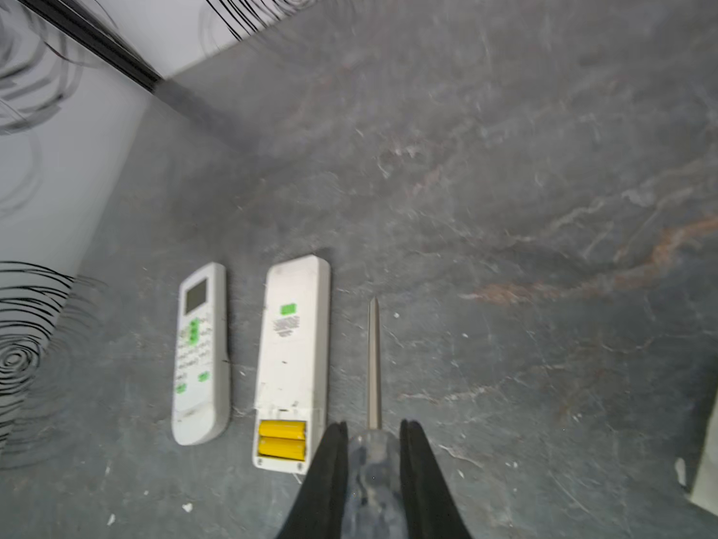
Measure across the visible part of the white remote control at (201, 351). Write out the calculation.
Real size ≈ 14.8 cm
Edge pixels: (201, 268), (201, 442)
Size in the image = 442 − 268 = 174 px
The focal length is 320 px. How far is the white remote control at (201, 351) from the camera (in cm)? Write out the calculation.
Distance = focal length × real size / size in the image = 320 × 14.8 / 174 = 27.2 cm
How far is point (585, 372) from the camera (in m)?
0.154
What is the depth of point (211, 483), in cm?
25.6
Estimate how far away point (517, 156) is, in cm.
20.5
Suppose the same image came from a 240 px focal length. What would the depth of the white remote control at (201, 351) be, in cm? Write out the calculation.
Distance = focal length × real size / size in the image = 240 × 14.8 / 174 = 20.4 cm
